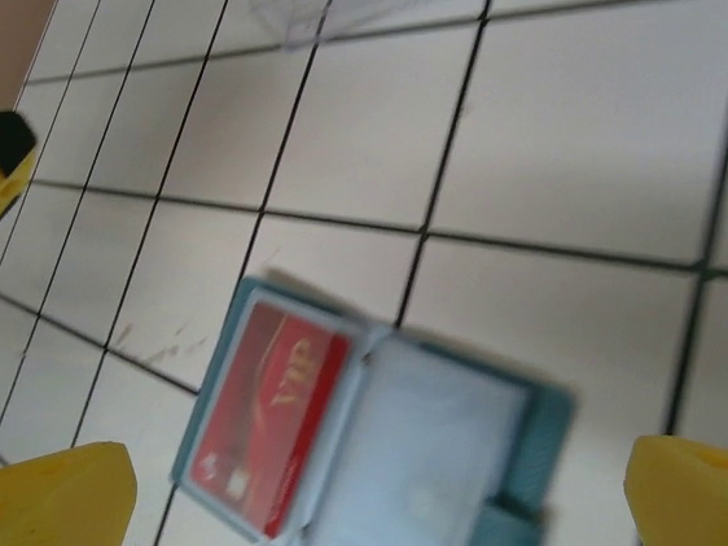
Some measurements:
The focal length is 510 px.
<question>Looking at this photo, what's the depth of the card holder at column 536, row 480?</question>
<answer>16.0 cm</answer>
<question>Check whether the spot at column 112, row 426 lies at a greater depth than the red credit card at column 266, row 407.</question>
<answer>yes</answer>
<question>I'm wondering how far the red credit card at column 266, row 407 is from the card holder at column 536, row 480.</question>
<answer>11.2 cm</answer>
